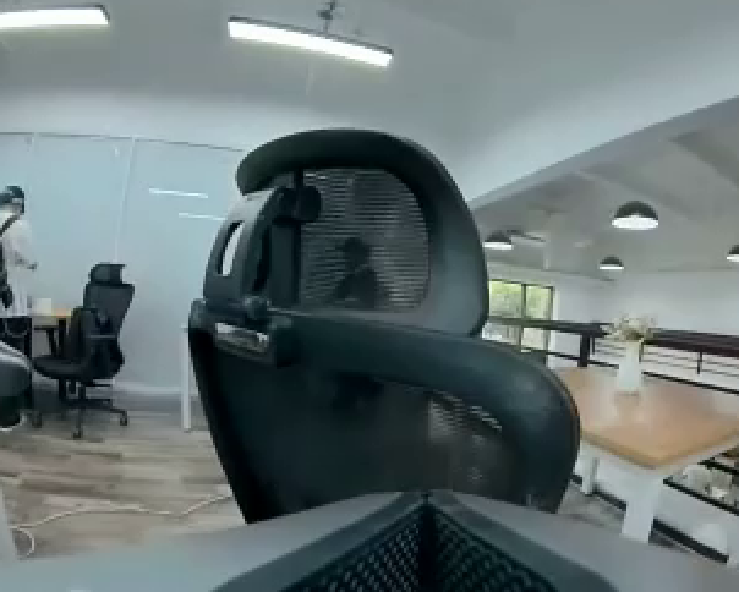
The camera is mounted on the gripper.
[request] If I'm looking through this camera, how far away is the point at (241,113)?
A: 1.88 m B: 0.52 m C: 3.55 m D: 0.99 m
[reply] C
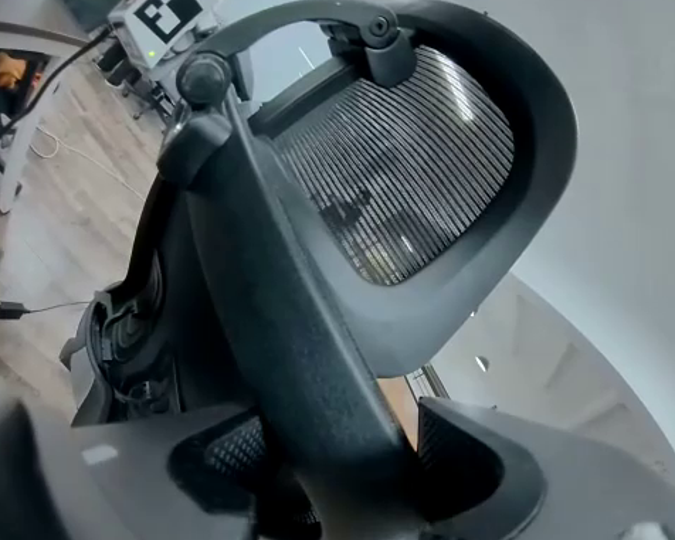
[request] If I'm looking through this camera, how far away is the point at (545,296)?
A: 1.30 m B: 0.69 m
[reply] A
